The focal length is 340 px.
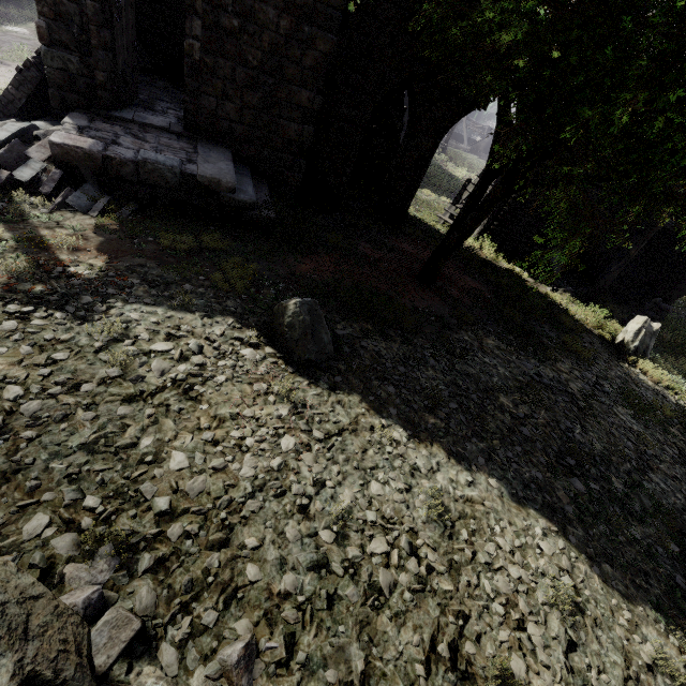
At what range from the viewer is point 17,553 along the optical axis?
2621 millimetres

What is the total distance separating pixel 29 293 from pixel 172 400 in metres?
2.65

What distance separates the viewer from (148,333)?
4824mm

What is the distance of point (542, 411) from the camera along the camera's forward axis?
23.0 ft

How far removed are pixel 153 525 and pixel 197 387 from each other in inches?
66.7

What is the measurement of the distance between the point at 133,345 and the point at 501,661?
527cm

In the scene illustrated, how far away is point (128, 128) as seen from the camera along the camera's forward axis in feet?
26.7

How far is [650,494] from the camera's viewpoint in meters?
6.20

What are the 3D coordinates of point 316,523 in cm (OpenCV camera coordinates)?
(-28, 190, 361)

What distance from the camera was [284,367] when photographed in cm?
523

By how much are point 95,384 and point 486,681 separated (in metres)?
4.91

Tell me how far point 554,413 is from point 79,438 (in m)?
7.93

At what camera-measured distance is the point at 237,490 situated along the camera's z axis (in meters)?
3.58

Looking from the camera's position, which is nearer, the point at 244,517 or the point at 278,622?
the point at 278,622

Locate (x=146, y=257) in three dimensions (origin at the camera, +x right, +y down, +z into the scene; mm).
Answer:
(-3582, -1552, 6246)

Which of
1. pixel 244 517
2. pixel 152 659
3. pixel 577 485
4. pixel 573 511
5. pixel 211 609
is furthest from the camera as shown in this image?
pixel 577 485

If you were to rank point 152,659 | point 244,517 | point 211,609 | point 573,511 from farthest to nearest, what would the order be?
point 573,511 > point 244,517 > point 211,609 > point 152,659

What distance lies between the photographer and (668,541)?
17.4ft

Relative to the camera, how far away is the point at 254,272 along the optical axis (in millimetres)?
7051

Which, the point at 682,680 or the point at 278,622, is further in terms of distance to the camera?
the point at 682,680

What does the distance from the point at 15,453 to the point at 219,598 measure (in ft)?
7.47

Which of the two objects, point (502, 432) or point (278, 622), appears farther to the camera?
point (502, 432)

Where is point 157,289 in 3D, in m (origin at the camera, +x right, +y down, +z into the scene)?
(-3.06, -0.87, 5.64)
